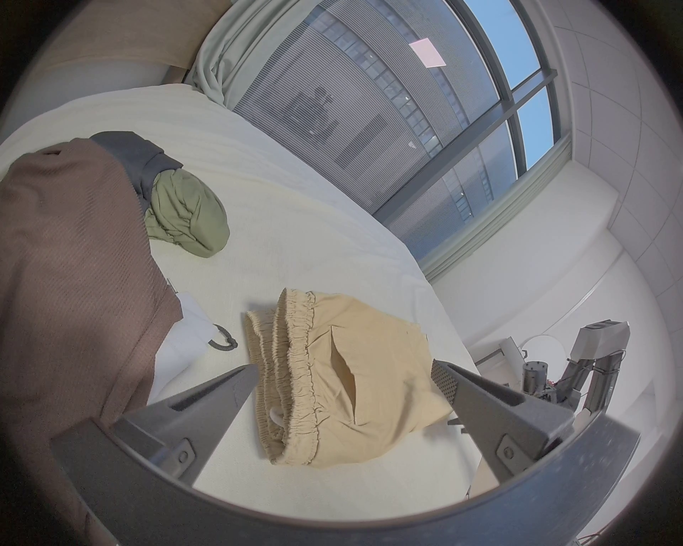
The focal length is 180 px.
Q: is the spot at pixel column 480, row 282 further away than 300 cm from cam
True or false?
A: False
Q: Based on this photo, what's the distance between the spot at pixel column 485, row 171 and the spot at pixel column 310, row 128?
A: Around 159.5 cm
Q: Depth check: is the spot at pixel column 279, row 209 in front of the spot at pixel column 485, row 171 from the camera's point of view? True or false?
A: True
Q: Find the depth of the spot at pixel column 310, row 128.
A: Around 92.8 cm
